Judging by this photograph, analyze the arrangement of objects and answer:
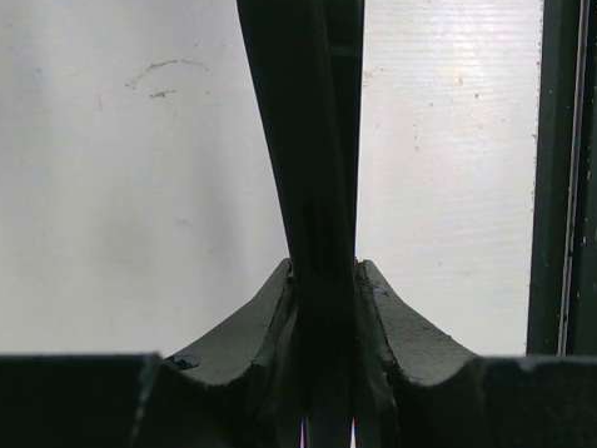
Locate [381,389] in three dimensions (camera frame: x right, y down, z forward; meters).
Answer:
(0.012, 0.024, 0.070)

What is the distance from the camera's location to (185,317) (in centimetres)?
33.0

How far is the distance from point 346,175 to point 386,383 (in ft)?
0.124

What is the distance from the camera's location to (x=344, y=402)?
0.382 ft

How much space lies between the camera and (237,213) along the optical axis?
0.315 metres

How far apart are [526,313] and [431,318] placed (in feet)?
0.218

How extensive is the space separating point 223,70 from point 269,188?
0.076m

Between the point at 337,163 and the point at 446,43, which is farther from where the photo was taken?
the point at 446,43

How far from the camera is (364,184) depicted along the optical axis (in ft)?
1.018

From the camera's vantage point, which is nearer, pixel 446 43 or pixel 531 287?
pixel 446 43

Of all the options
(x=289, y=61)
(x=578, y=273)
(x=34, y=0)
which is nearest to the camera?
(x=289, y=61)

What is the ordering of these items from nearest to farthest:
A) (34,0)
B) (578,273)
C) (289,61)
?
(289,61)
(34,0)
(578,273)

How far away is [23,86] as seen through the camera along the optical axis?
301mm

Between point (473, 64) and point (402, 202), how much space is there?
0.096 meters

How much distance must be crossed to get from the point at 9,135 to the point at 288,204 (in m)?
0.281

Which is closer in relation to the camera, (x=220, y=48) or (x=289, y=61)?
(x=289, y=61)

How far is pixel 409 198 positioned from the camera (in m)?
0.312

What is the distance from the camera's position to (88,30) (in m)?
0.294

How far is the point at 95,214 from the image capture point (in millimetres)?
316

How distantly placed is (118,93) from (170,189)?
0.065 metres

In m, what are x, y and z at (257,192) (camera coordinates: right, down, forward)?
(-0.026, -0.020, 0.312)

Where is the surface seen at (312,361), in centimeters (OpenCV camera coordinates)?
(0.3, 3.1, 11.0)

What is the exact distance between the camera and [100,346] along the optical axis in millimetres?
334
